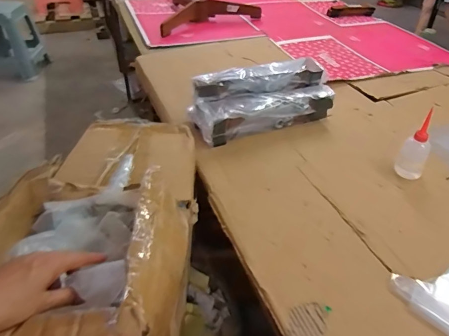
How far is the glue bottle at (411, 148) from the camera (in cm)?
81.1
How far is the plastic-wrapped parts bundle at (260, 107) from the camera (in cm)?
95.5
